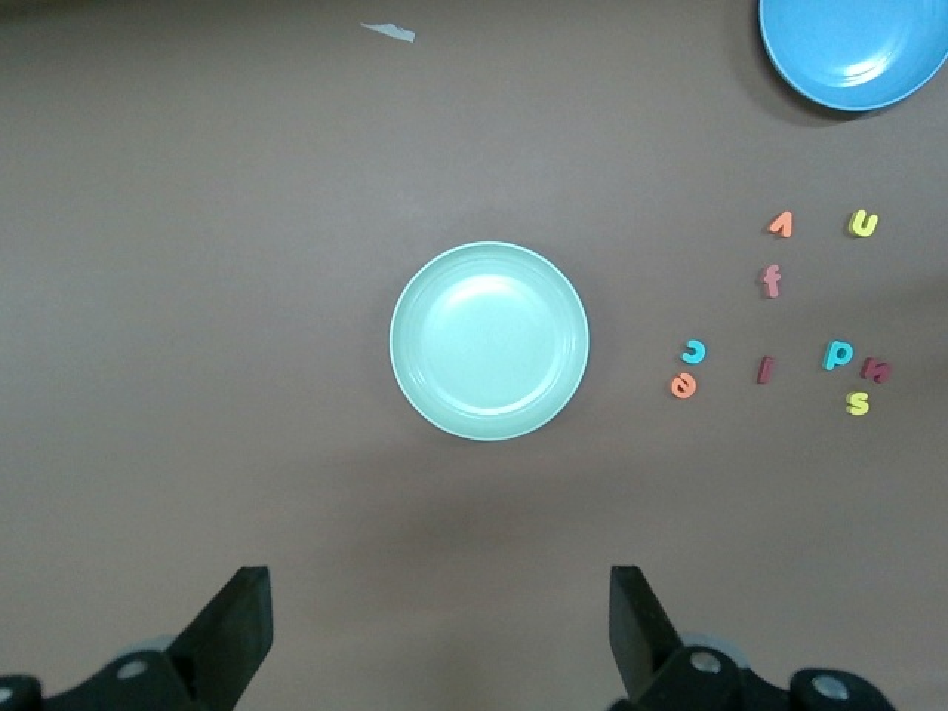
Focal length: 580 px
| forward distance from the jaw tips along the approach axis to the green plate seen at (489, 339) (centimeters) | 42.9 |
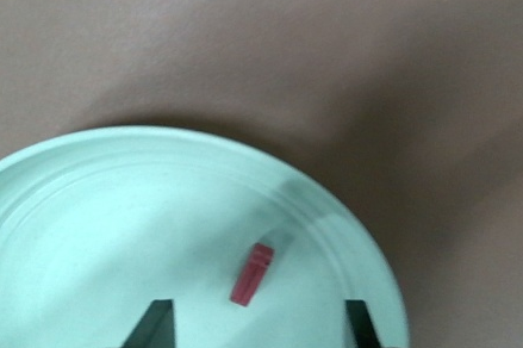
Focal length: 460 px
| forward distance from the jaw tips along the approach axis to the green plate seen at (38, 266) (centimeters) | 2.7 |
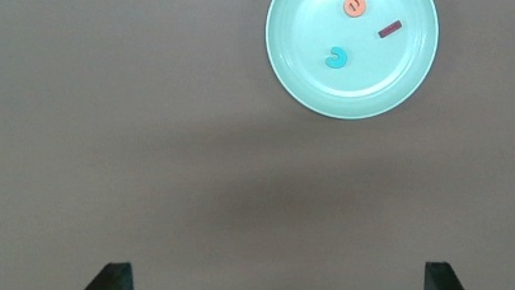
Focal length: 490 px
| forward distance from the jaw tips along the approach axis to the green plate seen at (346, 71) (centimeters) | 43.0 |
